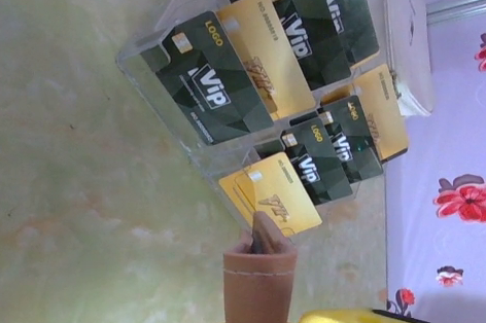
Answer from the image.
Operator: Taking the top-left corner as the origin, which would have the minimum y pixel coordinate, the black Vip card @ (202,73) or the gold card @ (268,186)?
Robot: The black Vip card.
Operator: If the picture loses rows of pixels from its top, does the black Vip card @ (202,73) outlast the gold card @ (268,186)?
Robot: No.
